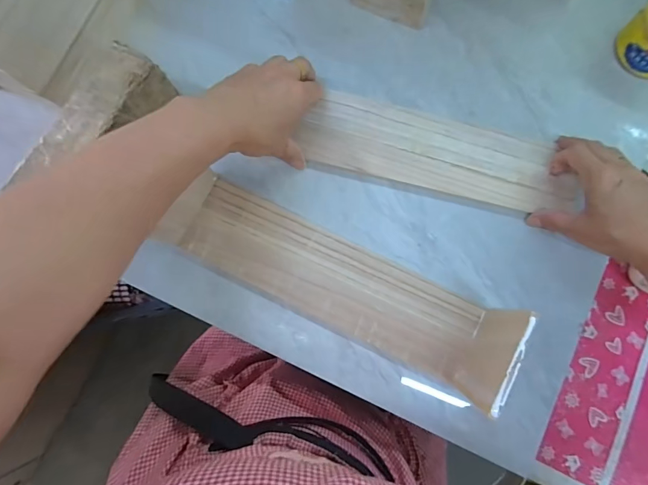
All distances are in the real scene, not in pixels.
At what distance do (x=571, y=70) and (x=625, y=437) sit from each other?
1.383 feet

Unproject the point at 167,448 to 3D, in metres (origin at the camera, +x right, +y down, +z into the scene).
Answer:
(-0.156, 0.208, 0.396)

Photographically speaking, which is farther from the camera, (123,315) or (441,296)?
(123,315)

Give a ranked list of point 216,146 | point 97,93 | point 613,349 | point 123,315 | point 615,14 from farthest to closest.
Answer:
point 123,315
point 615,14
point 613,349
point 97,93
point 216,146

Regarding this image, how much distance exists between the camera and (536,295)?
1.272ft

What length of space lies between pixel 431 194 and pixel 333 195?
0.364ft

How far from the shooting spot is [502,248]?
0.397 m

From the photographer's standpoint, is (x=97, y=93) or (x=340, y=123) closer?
(x=97, y=93)

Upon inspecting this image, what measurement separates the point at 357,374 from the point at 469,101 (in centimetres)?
33.7

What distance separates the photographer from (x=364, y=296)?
39.5cm

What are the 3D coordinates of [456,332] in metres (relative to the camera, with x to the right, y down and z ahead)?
(0.141, 0.096, 0.383)

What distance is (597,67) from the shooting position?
16.51 inches

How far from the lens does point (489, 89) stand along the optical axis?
1.395ft

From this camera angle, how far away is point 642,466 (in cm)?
36.2

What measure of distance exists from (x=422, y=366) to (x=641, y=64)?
1.416ft

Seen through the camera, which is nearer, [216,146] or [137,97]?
[216,146]

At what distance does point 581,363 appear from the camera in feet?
1.262

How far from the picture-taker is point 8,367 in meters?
0.200

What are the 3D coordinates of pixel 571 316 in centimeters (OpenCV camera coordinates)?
(27.1, 8.1, 38.4)

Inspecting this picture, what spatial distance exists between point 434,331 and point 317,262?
0.472 ft

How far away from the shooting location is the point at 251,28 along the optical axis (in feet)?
1.527

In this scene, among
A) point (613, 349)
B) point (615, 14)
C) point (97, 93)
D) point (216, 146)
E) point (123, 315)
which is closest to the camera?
point (216, 146)

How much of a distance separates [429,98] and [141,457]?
48.9cm
